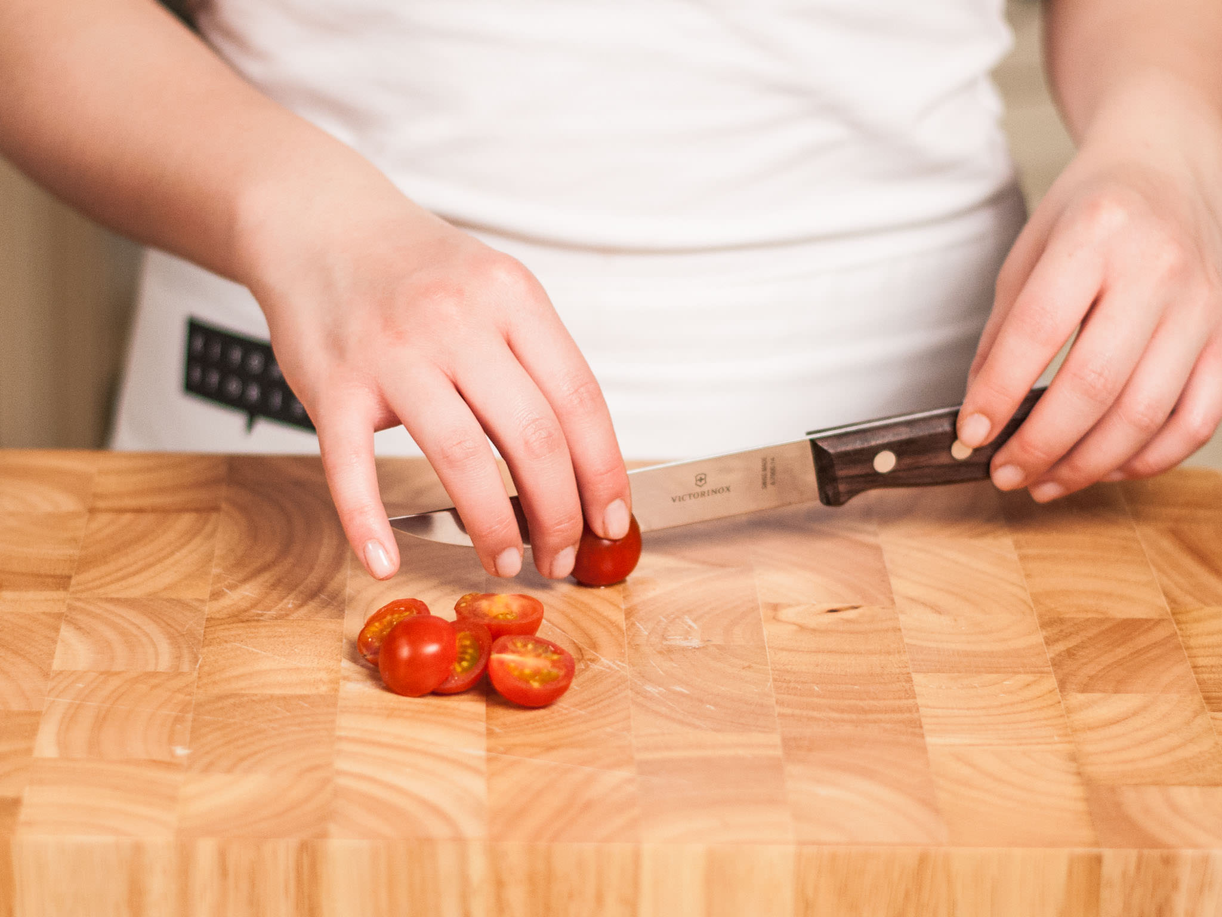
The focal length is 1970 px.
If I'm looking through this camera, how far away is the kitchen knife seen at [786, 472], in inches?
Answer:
The distance from the camera to the kitchen knife seen at [786, 472] is 26 inches.
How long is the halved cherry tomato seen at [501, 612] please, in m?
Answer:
The object referred to as the halved cherry tomato seen at [501, 612] is roughly 0.03 metres long.
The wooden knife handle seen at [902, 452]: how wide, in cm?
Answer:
The estimated width of the wooden knife handle seen at [902, 452] is 2 centimetres.
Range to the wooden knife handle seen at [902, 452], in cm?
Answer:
In this image, the depth of the wooden knife handle seen at [902, 452] is roughly 68 centimetres.
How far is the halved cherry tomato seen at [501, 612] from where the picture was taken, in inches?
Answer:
The distance between the lens and the halved cherry tomato seen at [501, 612] is 24 inches.
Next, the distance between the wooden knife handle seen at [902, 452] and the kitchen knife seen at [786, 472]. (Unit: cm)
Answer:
The distance from the wooden knife handle seen at [902, 452] to the kitchen knife seen at [786, 472] is 4 centimetres.
